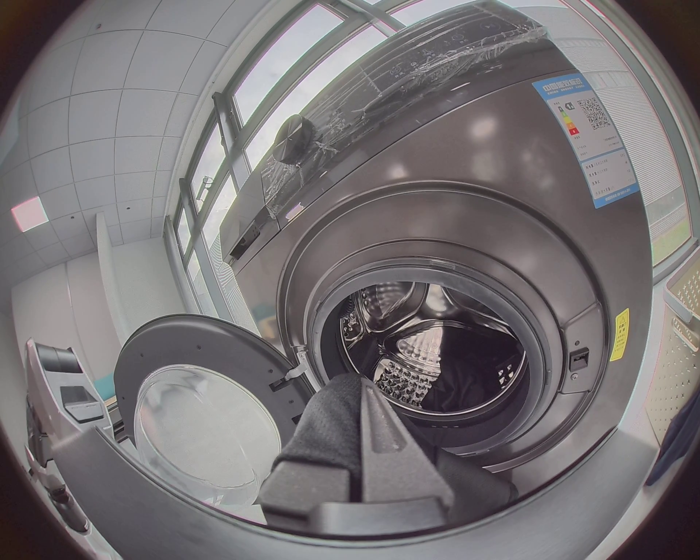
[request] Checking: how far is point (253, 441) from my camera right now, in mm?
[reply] 224 mm
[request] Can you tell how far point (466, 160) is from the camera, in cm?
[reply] 11.9 cm
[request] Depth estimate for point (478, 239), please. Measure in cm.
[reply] 13.9 cm
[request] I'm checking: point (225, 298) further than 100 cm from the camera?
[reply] yes
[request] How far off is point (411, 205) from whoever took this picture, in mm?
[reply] 158 mm
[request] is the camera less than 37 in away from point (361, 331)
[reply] yes
